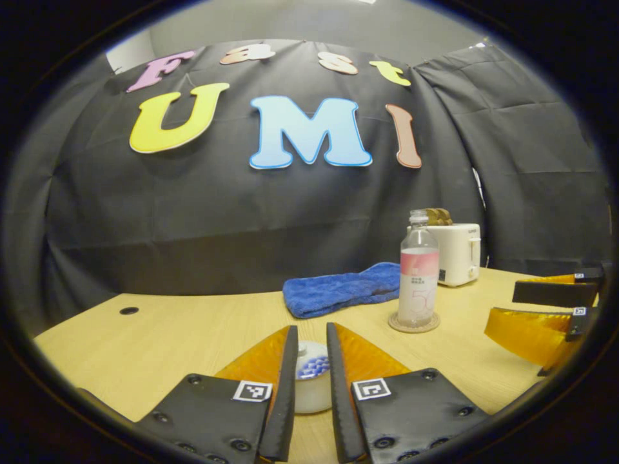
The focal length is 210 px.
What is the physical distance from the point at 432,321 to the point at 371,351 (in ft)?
0.892

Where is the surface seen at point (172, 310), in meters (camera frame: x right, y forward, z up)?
(-0.336, 0.388, -0.214)

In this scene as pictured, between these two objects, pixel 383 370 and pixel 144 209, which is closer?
pixel 383 370

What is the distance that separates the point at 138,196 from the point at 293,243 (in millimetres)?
514

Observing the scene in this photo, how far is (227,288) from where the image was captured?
0.531 metres

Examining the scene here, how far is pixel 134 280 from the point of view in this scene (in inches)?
18.08

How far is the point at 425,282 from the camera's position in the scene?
0.871 feet

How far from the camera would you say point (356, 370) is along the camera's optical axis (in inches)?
2.97

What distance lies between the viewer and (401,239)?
0.648m

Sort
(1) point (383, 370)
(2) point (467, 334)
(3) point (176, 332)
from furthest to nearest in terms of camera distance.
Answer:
(3) point (176, 332) > (2) point (467, 334) > (1) point (383, 370)

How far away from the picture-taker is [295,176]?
0.575 meters

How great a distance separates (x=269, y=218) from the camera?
557mm

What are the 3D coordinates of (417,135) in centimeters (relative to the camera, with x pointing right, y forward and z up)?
(45.1, 68.7, 46.5)

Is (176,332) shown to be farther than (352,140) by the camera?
No

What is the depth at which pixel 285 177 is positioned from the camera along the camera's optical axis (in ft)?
1.868

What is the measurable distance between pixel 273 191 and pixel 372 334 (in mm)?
467

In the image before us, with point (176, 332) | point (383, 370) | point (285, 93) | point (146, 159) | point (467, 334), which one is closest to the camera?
point (383, 370)

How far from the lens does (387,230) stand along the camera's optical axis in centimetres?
63.6

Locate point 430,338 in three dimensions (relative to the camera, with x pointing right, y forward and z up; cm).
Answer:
(18.6, 23.4, -18.1)

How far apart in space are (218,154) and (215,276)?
1.328ft

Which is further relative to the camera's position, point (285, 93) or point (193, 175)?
point (285, 93)

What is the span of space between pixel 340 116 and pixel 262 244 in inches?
21.71

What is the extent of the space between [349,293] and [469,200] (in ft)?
2.557
